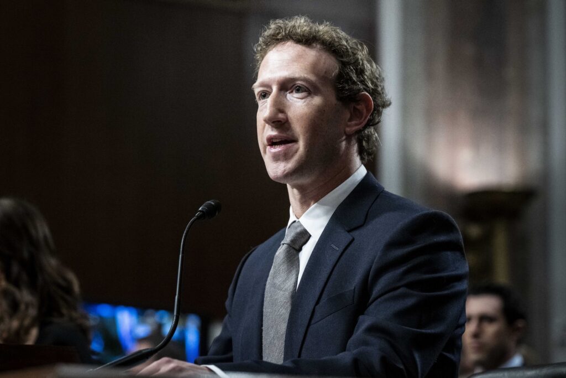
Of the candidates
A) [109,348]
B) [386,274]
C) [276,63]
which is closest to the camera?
[386,274]

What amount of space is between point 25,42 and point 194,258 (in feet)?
8.14

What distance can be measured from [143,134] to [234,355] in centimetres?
563

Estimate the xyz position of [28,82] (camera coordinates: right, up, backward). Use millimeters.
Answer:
(-2224, 927, -7461)

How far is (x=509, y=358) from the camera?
525cm

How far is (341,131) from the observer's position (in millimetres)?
2512

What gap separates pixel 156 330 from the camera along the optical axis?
6.31 meters

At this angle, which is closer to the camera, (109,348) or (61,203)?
(109,348)

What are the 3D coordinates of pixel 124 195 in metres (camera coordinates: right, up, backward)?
(-1.45, -0.06, -7.81)

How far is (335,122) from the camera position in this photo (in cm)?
249

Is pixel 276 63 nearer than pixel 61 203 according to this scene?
Yes

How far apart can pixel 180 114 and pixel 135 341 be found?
2597 mm

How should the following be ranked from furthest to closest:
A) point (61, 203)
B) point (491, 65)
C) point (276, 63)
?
point (491, 65), point (61, 203), point (276, 63)

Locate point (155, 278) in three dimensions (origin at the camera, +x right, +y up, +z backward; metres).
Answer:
(-1.17, -0.82, -7.84)

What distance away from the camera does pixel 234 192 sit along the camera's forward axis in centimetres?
828

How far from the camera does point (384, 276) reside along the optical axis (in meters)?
2.12

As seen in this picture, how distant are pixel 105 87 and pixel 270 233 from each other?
2.10 m

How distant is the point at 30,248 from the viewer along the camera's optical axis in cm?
363

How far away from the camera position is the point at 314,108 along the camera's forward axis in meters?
2.43

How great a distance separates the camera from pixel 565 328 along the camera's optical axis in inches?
341

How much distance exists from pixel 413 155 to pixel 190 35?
2.66 m

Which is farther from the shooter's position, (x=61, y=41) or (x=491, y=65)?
(x=491, y=65)

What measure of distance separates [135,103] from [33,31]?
109 cm
